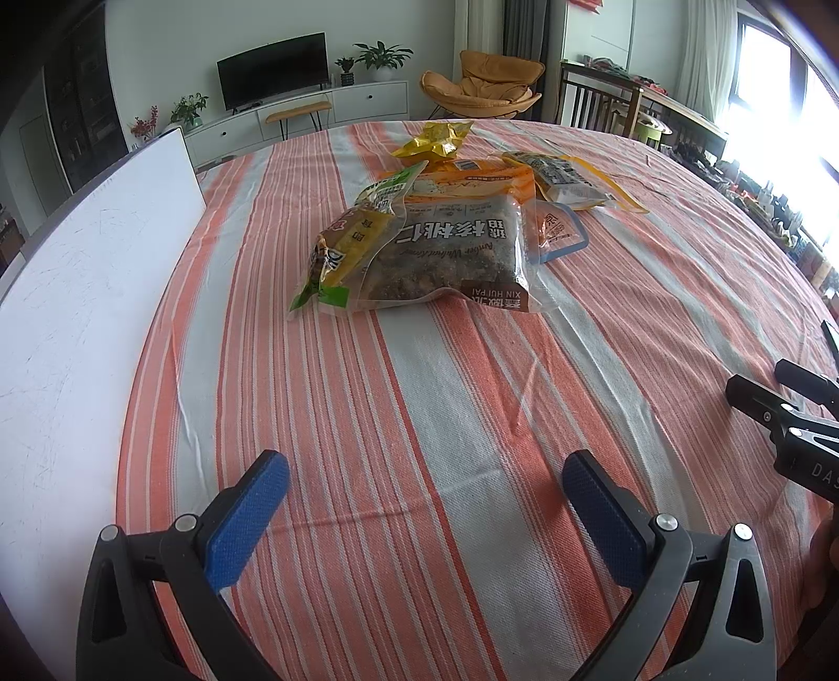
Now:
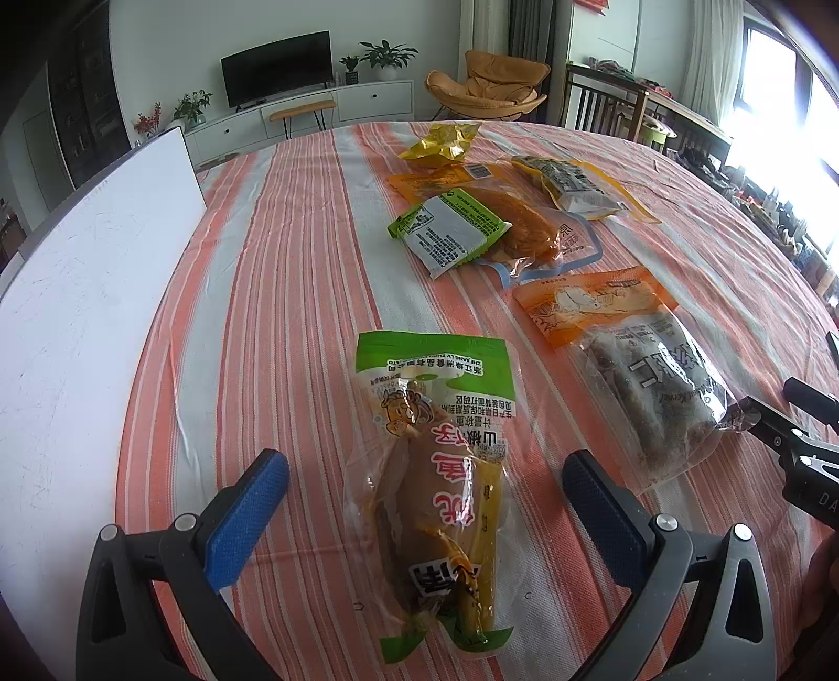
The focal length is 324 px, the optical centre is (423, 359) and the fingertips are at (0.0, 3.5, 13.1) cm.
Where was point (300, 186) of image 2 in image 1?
[296, 184]
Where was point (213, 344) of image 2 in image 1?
[213, 334]
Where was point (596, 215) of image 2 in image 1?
[583, 206]
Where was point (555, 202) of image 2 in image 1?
[543, 195]
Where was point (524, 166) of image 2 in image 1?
[514, 161]
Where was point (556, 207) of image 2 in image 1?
[544, 198]
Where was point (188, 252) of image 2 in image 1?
[189, 248]
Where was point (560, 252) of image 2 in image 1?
[546, 240]
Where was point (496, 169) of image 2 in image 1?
[486, 164]
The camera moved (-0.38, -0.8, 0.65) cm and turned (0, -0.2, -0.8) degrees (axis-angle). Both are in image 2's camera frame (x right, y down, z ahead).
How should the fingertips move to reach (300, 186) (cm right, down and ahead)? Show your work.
Same point in image 1: (296, 184)
Lens distortion: too large to triangulate
Depth ≈ 24.9 cm
Right of the camera ≈ -11.3 cm
Down from the camera ≈ -15.8 cm
From the fingertips = (right, down, depth) - fingertips = (-11.3, -15.8, 24.9) - (0.0, 3.5, 13.1) = (-11.3, -19.3, 11.8) cm
Between the fingers? no
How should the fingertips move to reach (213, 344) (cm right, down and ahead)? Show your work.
Same point in image 1: (213, 334)
Lens distortion: too large to triangulate
Depth ≈ 14.2 cm
Right of the camera ≈ -10.9 cm
Down from the camera ≈ -0.8 cm
From the fingertips = (right, down, depth) - fingertips = (-10.9, -0.8, 14.2) - (0.0, 3.5, 13.1) = (-10.9, -4.3, 1.1) cm
Between the fingers? no
